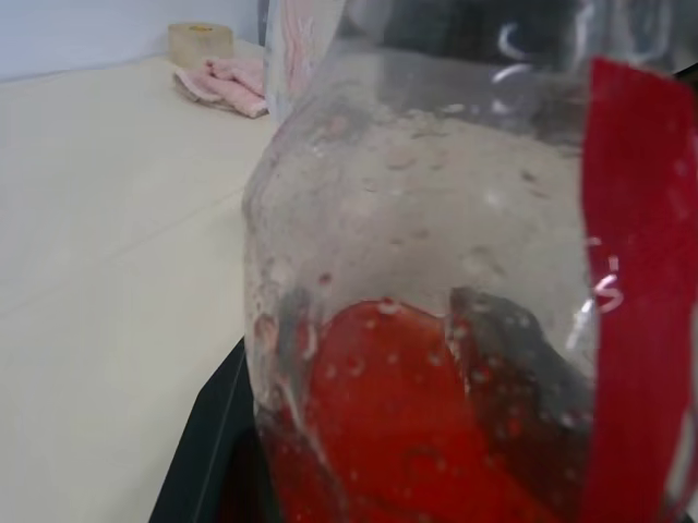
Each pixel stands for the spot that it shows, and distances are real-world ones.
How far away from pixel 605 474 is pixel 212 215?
336 mm

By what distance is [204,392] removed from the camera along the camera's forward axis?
0.250ft

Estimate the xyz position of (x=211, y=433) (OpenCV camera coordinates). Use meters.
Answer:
(-0.021, 0.025, 0.063)

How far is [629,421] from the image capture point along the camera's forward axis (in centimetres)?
8.4

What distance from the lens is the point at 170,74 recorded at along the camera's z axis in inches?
24.28

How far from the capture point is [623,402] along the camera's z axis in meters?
0.088

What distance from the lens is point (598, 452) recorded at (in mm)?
73

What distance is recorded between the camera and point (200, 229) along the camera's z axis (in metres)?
0.342

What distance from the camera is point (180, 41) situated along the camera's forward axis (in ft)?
2.073

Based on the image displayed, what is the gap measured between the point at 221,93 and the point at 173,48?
203 millimetres

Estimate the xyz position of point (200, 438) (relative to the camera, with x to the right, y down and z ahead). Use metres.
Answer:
(-0.022, 0.026, 0.064)

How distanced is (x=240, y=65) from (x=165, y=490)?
0.574 metres

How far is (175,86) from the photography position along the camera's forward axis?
1.915 ft

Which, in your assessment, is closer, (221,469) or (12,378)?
(221,469)

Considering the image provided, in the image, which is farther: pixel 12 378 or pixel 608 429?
pixel 12 378

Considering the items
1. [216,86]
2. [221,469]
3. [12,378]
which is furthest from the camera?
[216,86]

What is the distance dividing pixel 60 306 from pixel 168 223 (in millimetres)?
102
